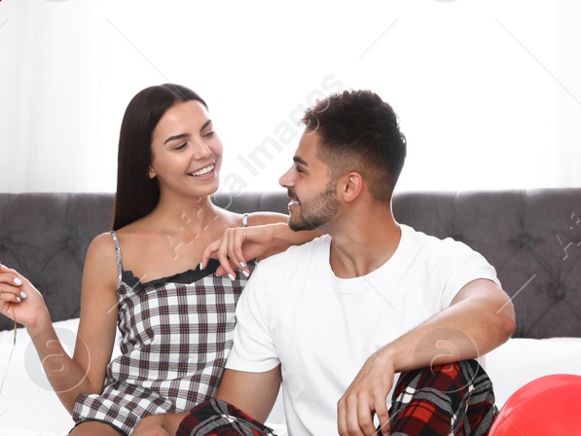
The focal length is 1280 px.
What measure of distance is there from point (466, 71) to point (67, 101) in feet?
3.46

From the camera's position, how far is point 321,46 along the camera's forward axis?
128 inches

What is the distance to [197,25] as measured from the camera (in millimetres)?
3336

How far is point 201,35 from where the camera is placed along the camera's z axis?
3331mm

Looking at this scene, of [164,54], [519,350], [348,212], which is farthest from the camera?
[164,54]

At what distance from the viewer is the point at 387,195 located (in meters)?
2.34

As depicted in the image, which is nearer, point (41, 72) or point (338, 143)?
point (338, 143)

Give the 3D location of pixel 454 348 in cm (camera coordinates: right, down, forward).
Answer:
(25, 20, 197)

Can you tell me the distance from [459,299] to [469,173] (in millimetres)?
1116

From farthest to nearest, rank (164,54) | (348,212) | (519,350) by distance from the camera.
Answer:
(164,54) → (519,350) → (348,212)

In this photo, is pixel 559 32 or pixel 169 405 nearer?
pixel 169 405

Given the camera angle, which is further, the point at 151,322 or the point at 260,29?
the point at 260,29

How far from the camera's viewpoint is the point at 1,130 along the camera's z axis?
3.44 metres

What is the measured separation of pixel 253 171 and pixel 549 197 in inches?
28.9

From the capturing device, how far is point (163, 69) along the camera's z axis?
3355 millimetres

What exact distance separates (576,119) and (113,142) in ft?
3.88

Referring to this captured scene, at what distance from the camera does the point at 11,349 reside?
2.96 metres

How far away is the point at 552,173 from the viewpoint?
3.13 meters

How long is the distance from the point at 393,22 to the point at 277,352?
118cm

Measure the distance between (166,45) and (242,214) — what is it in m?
0.58

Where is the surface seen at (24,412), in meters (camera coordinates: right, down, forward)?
(-0.60, 0.44, 2.92)

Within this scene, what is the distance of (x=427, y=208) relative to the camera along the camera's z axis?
3.11m

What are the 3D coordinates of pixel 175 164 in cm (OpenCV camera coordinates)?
(-24, -11, 263)
